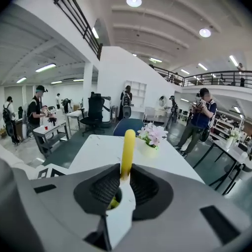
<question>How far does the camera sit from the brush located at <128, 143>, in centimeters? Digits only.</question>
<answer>9.5</answer>
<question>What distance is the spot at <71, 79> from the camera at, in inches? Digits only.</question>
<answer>144.6</answer>
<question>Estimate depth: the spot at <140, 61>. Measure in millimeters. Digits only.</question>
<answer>2658</answer>
